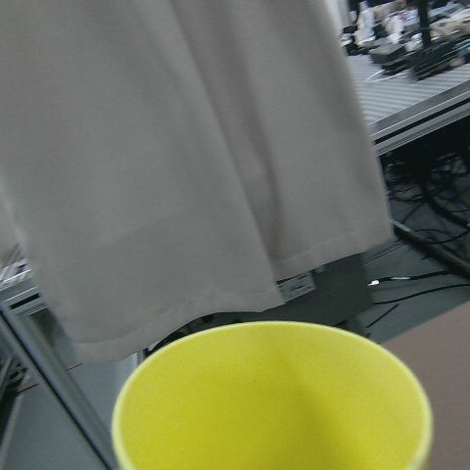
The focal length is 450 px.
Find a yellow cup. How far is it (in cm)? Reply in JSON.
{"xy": [262, 396], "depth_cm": 15.4}
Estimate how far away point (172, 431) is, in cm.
13.8
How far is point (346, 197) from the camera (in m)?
0.581
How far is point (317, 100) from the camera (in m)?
0.537
